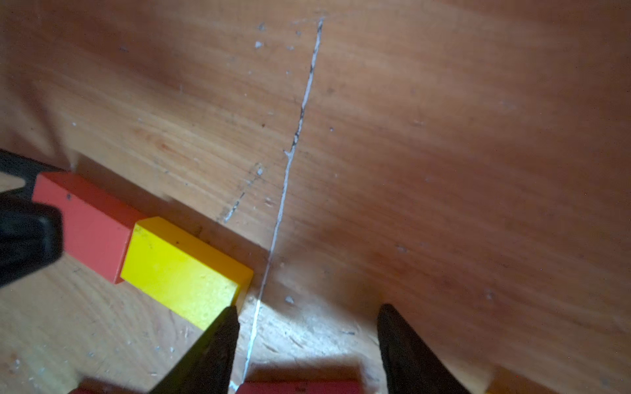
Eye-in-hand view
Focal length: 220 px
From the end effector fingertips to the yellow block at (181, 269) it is 63 mm.
